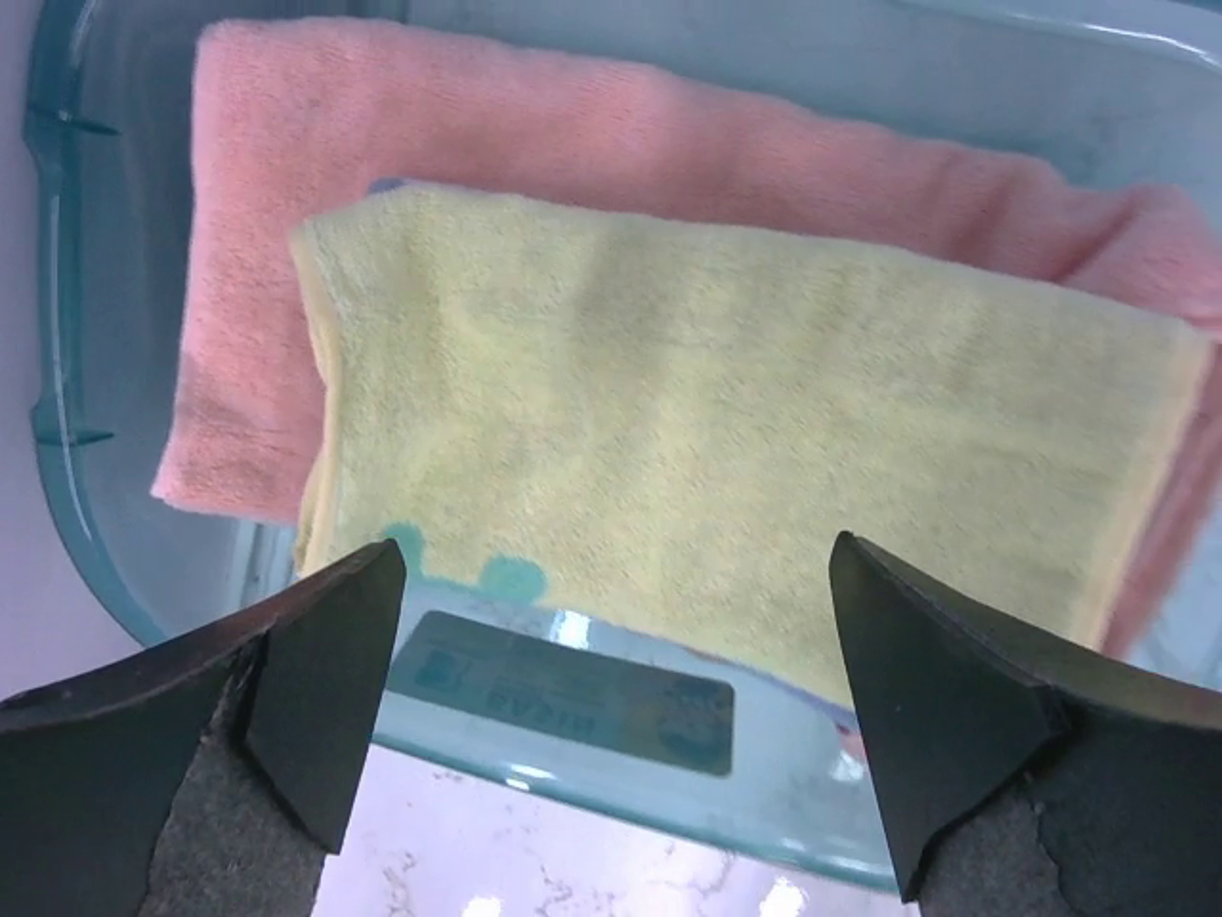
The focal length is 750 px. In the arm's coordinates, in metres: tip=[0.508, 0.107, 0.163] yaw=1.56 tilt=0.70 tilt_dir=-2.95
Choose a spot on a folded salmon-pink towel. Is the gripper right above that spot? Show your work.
Folded salmon-pink towel: at (573, 134)
Going straight down, the gripper lands at: (662, 471)
Error right in the picture ≈ -0.032 m
Error up in the picture ≈ 0.104 m
Picture right, in the arm's axes = (cos(yaw), sin(yaw)) = (cos(1.56), sin(1.56)) = (0.011, 1.000)
Picture up, in the arm's axes = (-sin(yaw), cos(yaw)) = (-1.000, 0.011)
Move = error right × picture right + error up × picture up = -0.032 × (0.011, 1.000) + 0.104 × (-1.000, 0.011) = (-0.104, -0.031) m
Target = tip + move = (0.508, 0.107) + (-0.104, -0.031) = (0.404, 0.076) m
Length of the move = √((-0.104)² + (-0.031)²) = 0.109 m
Lined up (within 0.02 m)? 0.109 ≥ 0.02, so no
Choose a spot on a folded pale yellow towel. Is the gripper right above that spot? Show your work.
Folded pale yellow towel: at (745, 438)
Going straight down, the gripper lands at: (662, 471)
Error right in the picture ≈ 0.025 m
Error up in the picture ≈ 0.011 m
Picture right, in the arm's axes = (cos(yaw), sin(yaw)) = (cos(1.56), sin(1.56)) = (0.011, 1.000)
Picture up, in the arm's axes = (-sin(yaw), cos(yaw)) = (-1.000, 0.011)
Move = error right × picture right + error up × picture up = 0.025 × (0.011, 1.000) + 0.011 × (-1.000, 0.011) = (-0.011, 0.025) m
Target = tip + move = (0.508, 0.107) + (-0.011, 0.025) = (0.497, 0.132) m
Length of the move = √((-0.011)² + 0.025²) = 0.027 m
Lined up (within 0.02 m)? 0.027 ≥ 0.02, so no
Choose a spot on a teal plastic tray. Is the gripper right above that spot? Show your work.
Teal plastic tray: at (632, 765)
Going straight down, the gripper lands at: (662, 471)
Error right in the picture ≈ -0.009 m
Error up in the picture ≈ -0.098 m
Picture right, in the arm's axes = (cos(yaw), sin(yaw)) = (cos(1.56), sin(1.56)) = (0.011, 1.000)
Picture up, in the arm's axes = (-sin(yaw), cos(yaw)) = (-1.000, 0.011)
Move = error right × picture right + error up × picture up = -0.009 × (0.011, 1.000) + (-0.098) × (-1.000, 0.011) = (0.098, -0.010) m
Target = tip + move = (0.508, 0.107) + (0.098, -0.010) = (0.606, 0.097) m
Length of the move = √(0.098² + (-0.010)²) = 0.099 m
Lined up (within 0.02 m)? 0.099 ≥ 0.02, so no
